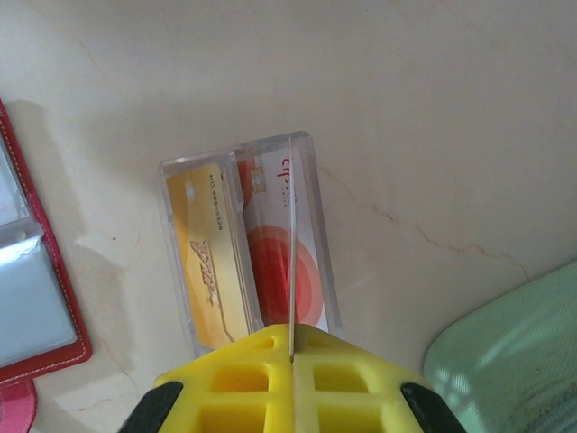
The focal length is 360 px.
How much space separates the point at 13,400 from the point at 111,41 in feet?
0.69

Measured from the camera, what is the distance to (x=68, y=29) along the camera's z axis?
0.629 ft

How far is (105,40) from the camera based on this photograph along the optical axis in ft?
0.63

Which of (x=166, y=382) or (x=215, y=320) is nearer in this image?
(x=166, y=382)

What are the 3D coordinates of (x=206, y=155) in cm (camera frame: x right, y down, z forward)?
(-4.5, -3.4, 19.6)

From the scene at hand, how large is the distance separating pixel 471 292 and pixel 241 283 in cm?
14.0

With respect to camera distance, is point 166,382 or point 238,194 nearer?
point 166,382

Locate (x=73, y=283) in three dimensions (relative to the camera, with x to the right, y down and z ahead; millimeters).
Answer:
(-122, 38, 201)

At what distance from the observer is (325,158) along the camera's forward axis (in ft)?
0.66

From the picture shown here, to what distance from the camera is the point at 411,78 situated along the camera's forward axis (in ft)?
0.65

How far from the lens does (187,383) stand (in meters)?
0.06

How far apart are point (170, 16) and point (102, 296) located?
0.16 metres

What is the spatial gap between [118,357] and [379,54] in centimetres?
22.8

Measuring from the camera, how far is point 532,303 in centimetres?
18.5

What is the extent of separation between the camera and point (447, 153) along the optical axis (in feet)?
0.66

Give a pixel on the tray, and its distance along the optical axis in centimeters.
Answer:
[281,234], 15.2 centimeters

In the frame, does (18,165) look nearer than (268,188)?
No

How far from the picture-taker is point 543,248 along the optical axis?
0.21 meters
